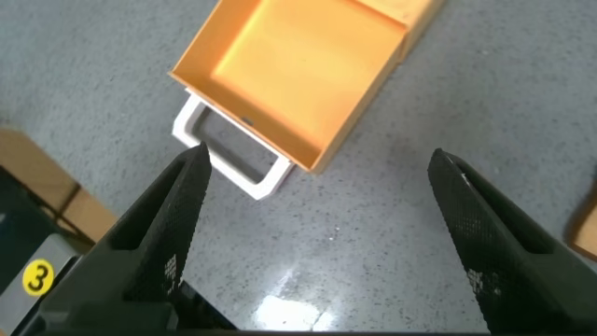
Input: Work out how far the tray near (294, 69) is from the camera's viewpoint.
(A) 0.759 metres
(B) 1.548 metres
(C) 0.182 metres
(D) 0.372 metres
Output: (D) 0.372 metres
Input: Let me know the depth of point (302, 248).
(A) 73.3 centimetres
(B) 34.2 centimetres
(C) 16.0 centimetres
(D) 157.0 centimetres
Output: (B) 34.2 centimetres
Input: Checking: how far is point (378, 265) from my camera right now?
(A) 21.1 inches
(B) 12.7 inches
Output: (B) 12.7 inches
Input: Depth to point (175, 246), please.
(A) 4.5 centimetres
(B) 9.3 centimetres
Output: (B) 9.3 centimetres
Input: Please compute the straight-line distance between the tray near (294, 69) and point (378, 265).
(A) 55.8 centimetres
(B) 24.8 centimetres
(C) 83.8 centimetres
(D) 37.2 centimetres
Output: (B) 24.8 centimetres
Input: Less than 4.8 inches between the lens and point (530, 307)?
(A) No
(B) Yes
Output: (B) Yes
